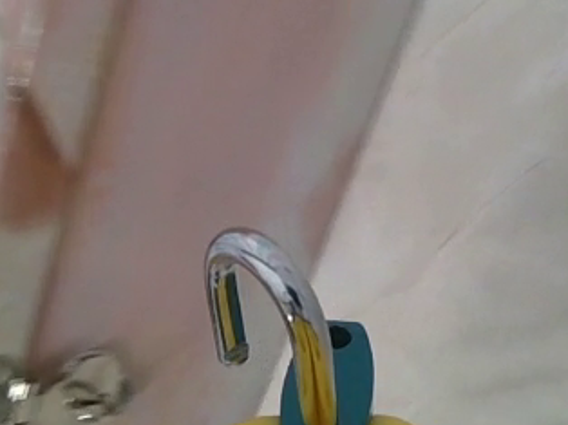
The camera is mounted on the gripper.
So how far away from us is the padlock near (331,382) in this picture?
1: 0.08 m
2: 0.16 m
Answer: 1
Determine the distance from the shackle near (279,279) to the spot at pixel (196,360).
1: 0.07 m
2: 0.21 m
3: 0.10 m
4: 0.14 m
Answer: 3
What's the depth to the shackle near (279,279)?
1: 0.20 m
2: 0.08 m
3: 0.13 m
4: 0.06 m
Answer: 2
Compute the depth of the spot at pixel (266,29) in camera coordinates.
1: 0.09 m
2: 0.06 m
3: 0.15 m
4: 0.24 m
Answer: 3
